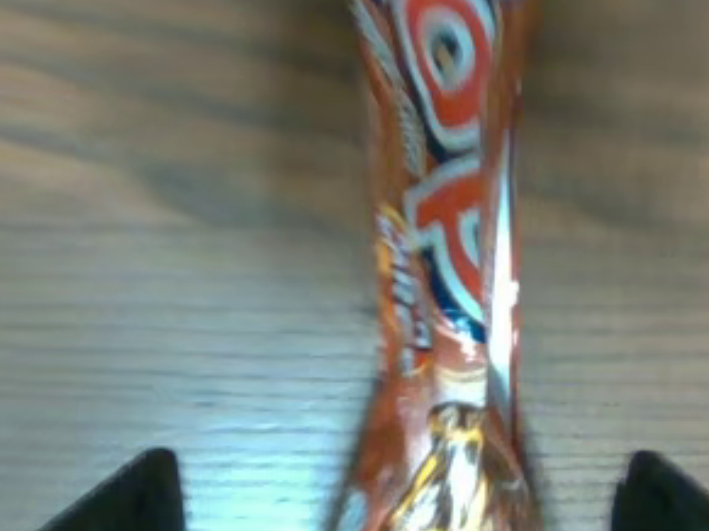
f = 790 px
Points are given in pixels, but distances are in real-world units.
Pixel column 93, row 105 and pixel column 683, row 174: distance?
Answer:
~5.0 inches.
Estimate the distance that separates pixel column 64, row 405 and pixel column 590, row 330.
Answer:
~4.4 inches.
Depth to pixel column 93, row 105, please.
Answer:
~6.4 inches.
Camera distance of pixel column 237, row 278?
Answer:
~6.6 inches.
What's the distance to pixel column 590, row 330 from the camera position?
Answer:
~6.8 inches.
How far is pixel column 434, row 130 from where the picture was taken?
Answer:
~5.0 inches.
dist pixel column 434, row 130 to pixel column 237, row 278?
Answer:
~2.4 inches.
Distance from camera to pixel column 559, row 242: does it exceed 4 inches? (yes/no)
Answer:
Yes.
